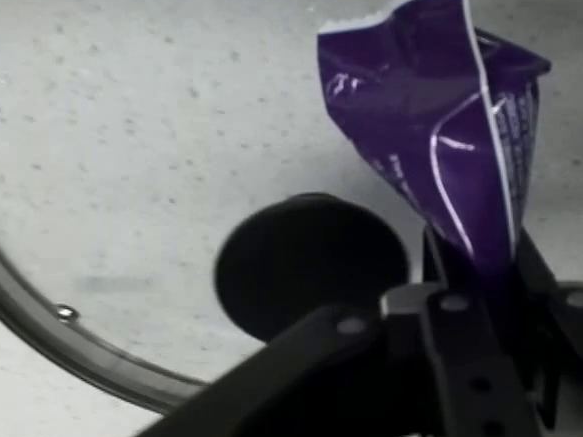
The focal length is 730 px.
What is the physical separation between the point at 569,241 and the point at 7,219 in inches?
8.69

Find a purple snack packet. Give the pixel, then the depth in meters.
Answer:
[418, 102], 0.136 meters

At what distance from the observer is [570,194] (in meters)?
0.275

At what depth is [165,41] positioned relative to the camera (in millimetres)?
242

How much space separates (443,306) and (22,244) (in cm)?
21.6

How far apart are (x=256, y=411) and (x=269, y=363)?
0.038 ft

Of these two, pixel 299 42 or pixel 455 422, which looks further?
pixel 299 42

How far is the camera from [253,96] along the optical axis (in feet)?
0.831

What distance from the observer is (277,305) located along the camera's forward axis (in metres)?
0.220

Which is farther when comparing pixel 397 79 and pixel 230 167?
pixel 230 167

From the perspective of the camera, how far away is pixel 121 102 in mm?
256

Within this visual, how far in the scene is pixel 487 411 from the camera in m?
0.091

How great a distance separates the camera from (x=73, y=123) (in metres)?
0.262

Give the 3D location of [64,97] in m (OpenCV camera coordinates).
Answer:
(-0.078, -0.042, 0.256)

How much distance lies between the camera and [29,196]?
282 mm

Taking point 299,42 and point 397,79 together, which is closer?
point 397,79

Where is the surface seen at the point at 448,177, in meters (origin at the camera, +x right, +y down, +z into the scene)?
(0.030, -0.008, 0.135)

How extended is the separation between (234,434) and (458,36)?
82 millimetres
